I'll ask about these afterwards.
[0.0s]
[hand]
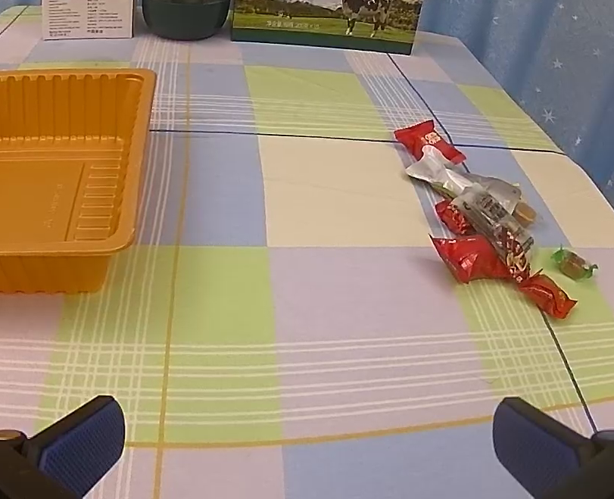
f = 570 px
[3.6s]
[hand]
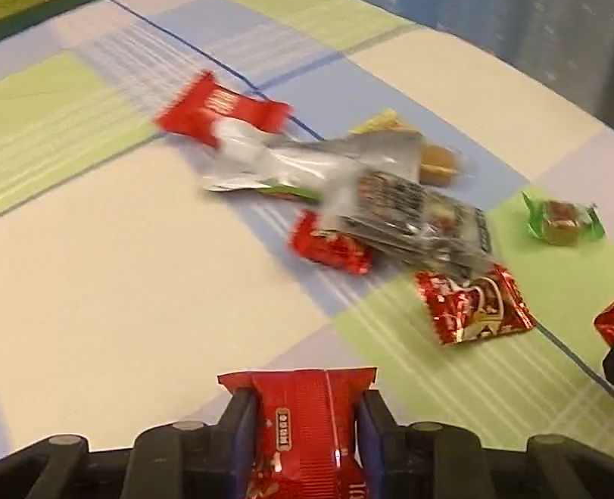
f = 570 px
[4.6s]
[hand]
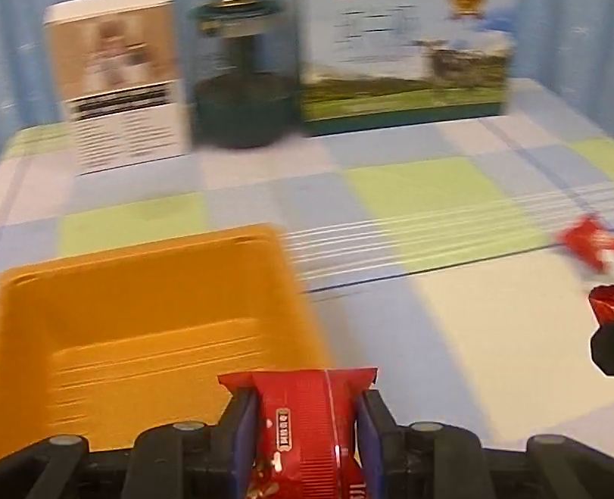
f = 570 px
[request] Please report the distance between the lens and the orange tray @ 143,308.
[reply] The depth is 40.5 cm.
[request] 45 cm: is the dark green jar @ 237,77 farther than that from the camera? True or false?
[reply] true
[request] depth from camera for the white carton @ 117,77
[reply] It's roughly 56.7 cm from the lens.
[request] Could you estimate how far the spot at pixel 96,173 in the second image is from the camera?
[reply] It's about 31.7 cm away.
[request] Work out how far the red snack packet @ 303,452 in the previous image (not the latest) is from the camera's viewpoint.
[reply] Estimated at 12.6 cm.
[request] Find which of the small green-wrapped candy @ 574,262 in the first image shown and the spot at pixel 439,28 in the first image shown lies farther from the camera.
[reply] The spot at pixel 439,28 in the first image shown, by depth.
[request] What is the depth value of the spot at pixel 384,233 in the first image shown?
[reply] Looks like 48.7 cm.
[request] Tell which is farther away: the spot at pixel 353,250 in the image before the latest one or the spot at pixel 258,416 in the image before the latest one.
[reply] It would be the spot at pixel 353,250 in the image before the latest one.
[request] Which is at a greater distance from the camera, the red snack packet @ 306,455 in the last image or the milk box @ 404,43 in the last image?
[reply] The milk box lies farther out.
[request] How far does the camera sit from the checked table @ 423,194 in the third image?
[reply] 56.1 cm, roughly.
